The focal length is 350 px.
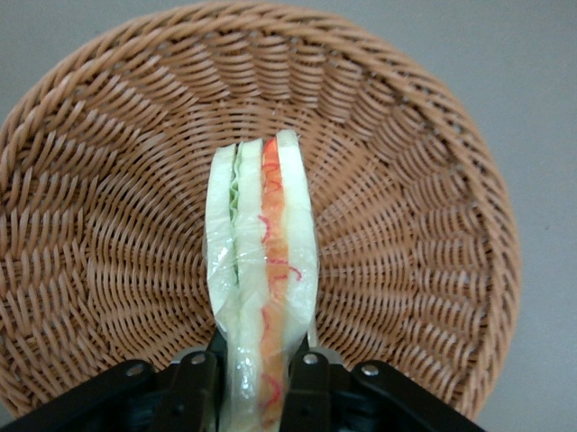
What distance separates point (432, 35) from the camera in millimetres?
220

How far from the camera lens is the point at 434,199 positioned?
20.2cm

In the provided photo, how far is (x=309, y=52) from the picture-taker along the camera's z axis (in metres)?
0.17

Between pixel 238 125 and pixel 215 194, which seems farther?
pixel 238 125

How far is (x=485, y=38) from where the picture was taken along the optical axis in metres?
0.22

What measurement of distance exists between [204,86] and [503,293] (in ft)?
0.65

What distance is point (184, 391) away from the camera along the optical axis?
9.5 cm

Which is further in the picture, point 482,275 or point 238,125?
point 238,125

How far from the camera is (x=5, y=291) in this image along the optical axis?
19.3 cm

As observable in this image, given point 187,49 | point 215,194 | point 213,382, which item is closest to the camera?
point 213,382

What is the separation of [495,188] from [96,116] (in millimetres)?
213

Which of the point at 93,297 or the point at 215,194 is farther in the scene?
the point at 93,297

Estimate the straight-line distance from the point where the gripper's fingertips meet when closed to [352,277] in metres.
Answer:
0.08

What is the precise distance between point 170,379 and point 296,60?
158 millimetres

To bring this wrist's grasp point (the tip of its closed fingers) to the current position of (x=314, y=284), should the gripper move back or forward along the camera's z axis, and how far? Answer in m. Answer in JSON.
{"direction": "back", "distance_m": 0.023}

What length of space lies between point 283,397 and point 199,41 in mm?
167

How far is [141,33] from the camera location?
16.6 cm

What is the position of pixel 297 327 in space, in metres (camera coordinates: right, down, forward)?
(0.002, 0.041, 0.134)

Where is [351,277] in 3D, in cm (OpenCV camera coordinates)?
(3.8, 3.6, 22.3)

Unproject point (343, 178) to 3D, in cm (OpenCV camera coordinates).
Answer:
(3.2, -2.6, 21.4)

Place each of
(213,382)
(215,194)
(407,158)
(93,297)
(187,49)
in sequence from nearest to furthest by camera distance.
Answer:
1. (213,382)
2. (215,194)
3. (187,49)
4. (407,158)
5. (93,297)

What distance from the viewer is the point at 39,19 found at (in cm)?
21.7

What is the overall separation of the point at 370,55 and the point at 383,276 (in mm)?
131

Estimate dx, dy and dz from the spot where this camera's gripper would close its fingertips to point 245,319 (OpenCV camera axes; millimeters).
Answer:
(-5, -15, -31)

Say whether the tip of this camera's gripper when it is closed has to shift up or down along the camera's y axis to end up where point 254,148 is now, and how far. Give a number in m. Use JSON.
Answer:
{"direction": "up", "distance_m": 0.087}

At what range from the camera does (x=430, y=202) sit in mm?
205

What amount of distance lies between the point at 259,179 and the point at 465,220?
0.377ft
